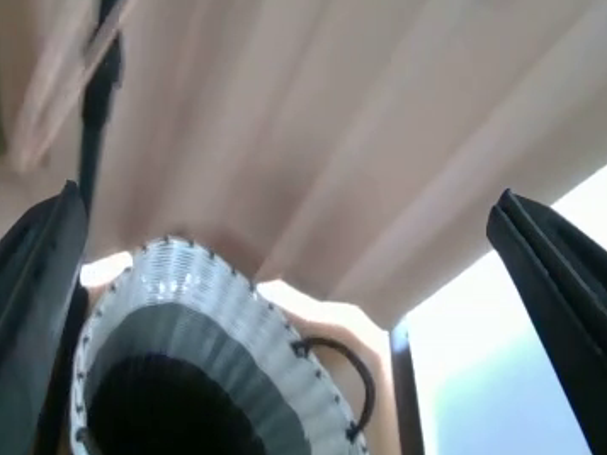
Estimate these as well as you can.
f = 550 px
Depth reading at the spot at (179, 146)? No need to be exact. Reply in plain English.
Somewhere near 0.93 metres.

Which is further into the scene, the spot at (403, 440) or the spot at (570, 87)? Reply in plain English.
That's the spot at (403, 440).

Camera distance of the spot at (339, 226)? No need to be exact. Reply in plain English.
I'd estimate 1.13 metres.

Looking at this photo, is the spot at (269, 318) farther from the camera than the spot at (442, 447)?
No

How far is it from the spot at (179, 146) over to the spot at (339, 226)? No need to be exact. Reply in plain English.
My estimate is 0.37 metres.

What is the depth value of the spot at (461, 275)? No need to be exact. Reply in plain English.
About 1.22 metres.

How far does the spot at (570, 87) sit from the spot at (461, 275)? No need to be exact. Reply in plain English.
They're about 0.50 metres apart.

